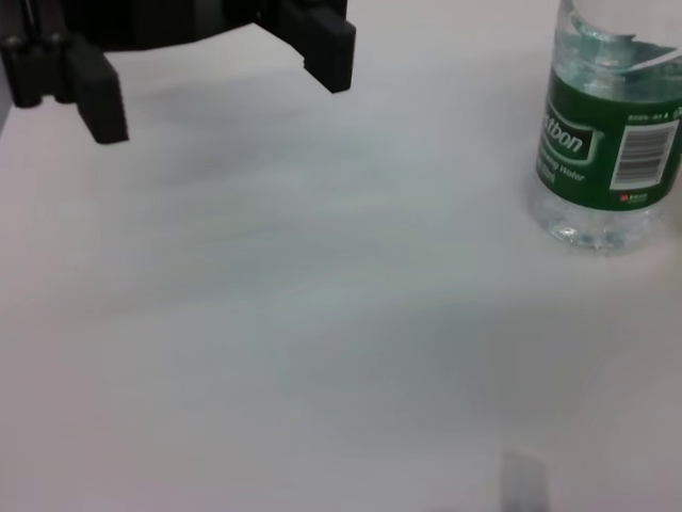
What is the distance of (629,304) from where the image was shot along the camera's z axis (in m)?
0.27

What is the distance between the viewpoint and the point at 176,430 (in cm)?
23.9

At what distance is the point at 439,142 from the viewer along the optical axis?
1.218 ft

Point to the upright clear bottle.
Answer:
(610, 138)

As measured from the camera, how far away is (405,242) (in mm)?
310

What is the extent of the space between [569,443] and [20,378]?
0.696 ft

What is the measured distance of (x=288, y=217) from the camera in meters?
0.33

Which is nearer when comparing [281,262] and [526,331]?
[526,331]

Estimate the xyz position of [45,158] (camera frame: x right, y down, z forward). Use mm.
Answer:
(-180, -59, 389)

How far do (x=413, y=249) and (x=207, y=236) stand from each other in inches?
4.13

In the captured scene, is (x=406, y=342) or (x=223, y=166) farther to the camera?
(x=223, y=166)

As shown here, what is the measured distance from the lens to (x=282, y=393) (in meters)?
0.25

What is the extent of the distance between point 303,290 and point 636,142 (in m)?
0.15

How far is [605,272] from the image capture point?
28.0 cm

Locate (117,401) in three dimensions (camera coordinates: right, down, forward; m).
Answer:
(-0.089, 0.055, 0.251)

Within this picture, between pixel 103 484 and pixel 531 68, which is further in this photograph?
pixel 531 68

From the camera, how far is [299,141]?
0.38 metres

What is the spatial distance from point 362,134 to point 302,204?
0.07m
